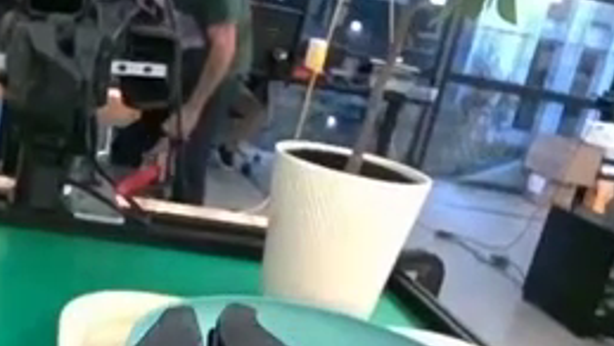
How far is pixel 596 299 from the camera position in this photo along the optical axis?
417.5 centimetres

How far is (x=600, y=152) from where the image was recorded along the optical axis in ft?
15.86

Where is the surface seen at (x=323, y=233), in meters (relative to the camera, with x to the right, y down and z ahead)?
(0.011, 0.050, 0.650)

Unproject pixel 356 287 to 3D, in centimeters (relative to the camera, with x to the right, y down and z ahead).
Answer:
(3.9, 9.8, 67.0)

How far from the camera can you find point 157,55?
0.60 m

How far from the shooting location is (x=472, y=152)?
5.79 metres

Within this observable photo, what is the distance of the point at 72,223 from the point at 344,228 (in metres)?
0.28

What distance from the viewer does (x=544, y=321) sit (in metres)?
4.29

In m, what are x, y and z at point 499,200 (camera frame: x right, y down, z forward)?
(1.317, 0.205, 5.850)

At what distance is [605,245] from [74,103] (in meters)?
3.87

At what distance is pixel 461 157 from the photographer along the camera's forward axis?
577.4 centimetres

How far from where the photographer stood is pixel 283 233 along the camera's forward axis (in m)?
0.67

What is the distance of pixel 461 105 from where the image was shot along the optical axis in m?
5.69

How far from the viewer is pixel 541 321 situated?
4.29 meters

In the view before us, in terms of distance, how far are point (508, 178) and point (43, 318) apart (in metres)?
5.55

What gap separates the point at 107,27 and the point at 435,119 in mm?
5232
